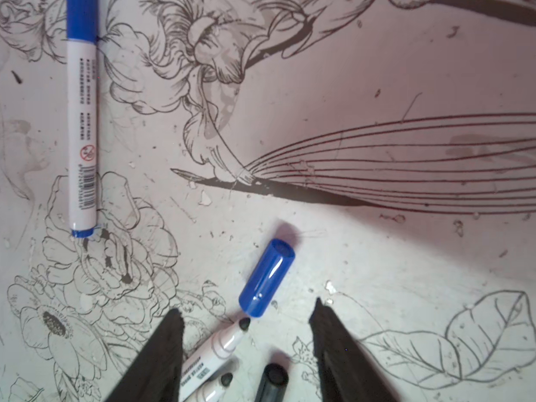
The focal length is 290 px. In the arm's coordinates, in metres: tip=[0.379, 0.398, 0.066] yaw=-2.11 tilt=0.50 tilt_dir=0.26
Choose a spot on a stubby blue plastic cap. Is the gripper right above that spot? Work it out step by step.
Stubby blue plastic cap: at (267, 283)
Where the gripper would land: (276, 268)
Error right in the picture ≈ -0.004 m
Error up in the picture ≈ -0.007 m
Picture right, in the arm's axes = (cos(yaw), sin(yaw)) = (cos(-2.11), sin(-2.11)) = (-0.513, -0.858)
Picture up, in the arm's axes = (-sin(yaw), cos(yaw)) = (0.858, -0.513)
Move = error right · picture right + error up · picture up = -0.004 · (-0.513, -0.858) + (-0.007) · (0.858, -0.513) = (-0.004, 0.007) m
Target = tip + move = (0.379, 0.398) + (-0.004, 0.007) = (0.375, 0.405) m
Length of the move = √((-0.004)² + 0.007²) = 0.008 m
Lined up (within 0.02 m)? 0.008 < 0.02, so yes
